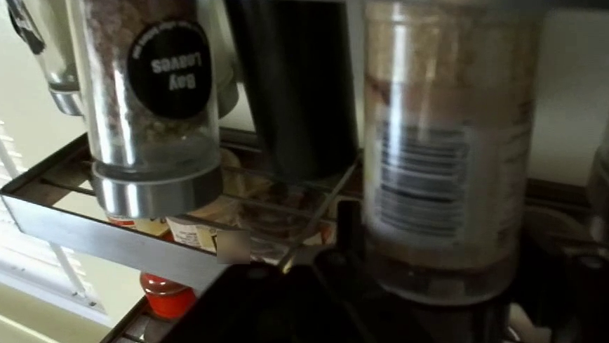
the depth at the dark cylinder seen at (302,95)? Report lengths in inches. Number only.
6.7

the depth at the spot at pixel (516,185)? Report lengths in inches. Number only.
4.8

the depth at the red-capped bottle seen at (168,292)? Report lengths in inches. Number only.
12.7

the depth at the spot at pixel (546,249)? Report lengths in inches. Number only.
5.1

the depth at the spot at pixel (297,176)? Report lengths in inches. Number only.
7.6

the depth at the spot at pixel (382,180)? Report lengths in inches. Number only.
4.9

